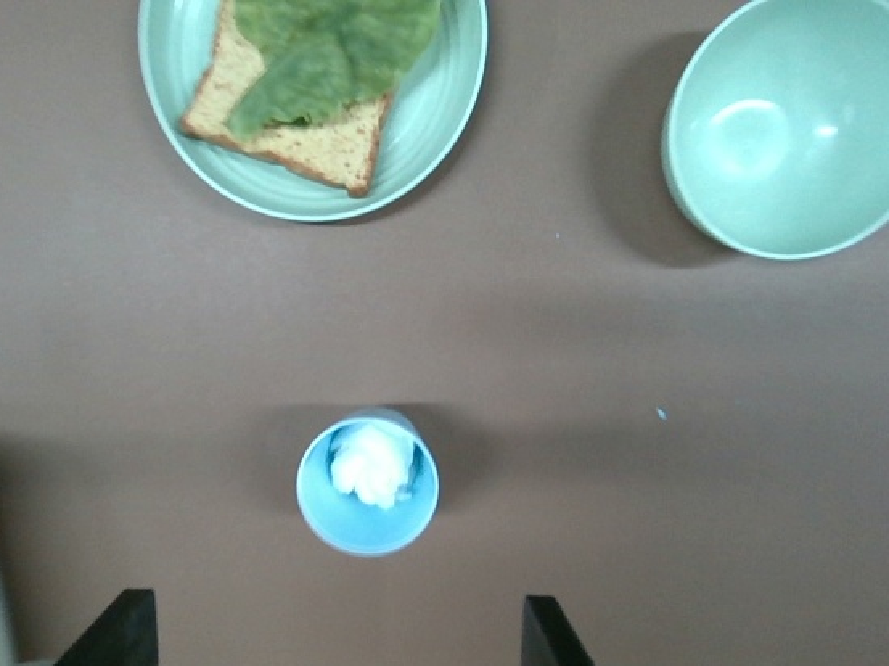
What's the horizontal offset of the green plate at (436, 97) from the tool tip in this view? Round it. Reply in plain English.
Approximately 4 centimeters to the right.
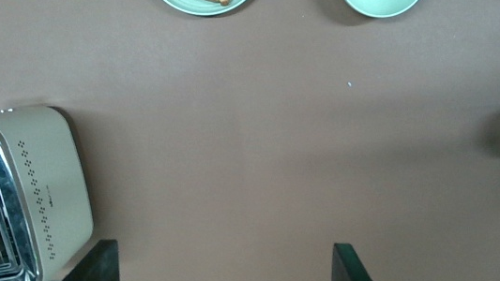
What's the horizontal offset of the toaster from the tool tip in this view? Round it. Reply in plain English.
Approximately 28 centimeters to the left.
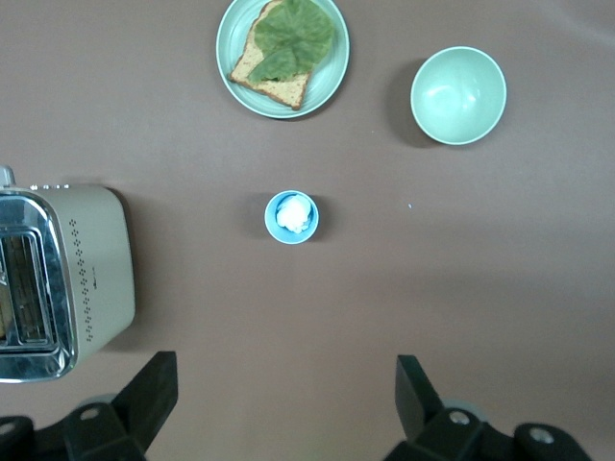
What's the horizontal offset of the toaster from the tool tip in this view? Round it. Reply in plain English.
Approximately 29 centimeters to the left.
